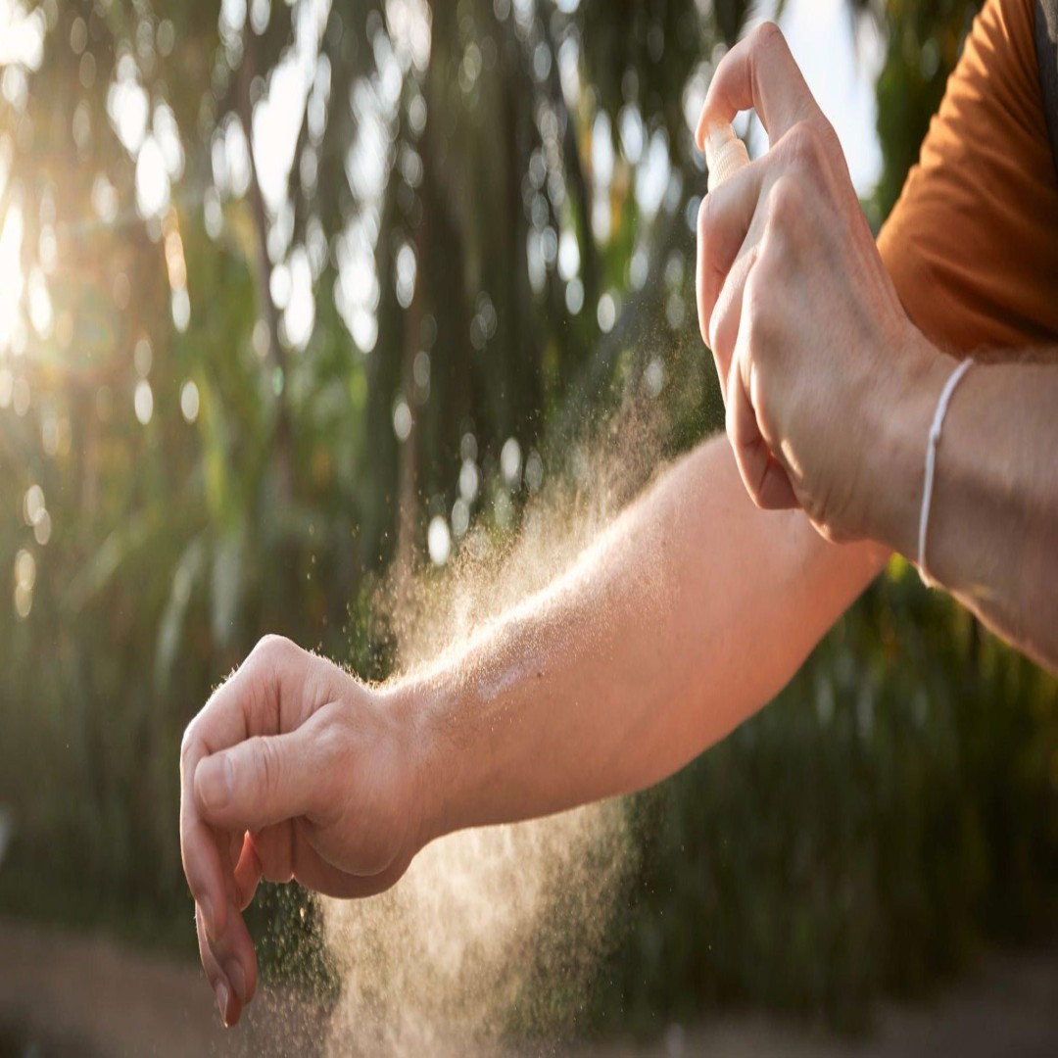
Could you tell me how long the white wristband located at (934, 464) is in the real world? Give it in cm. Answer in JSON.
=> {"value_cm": 6.5}
